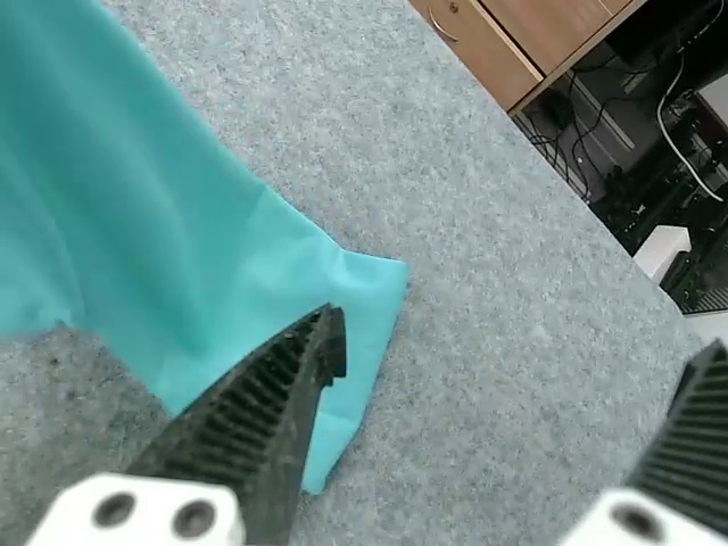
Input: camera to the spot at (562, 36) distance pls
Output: 1037 mm
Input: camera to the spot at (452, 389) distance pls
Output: 343 mm
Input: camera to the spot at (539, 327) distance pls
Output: 375 mm
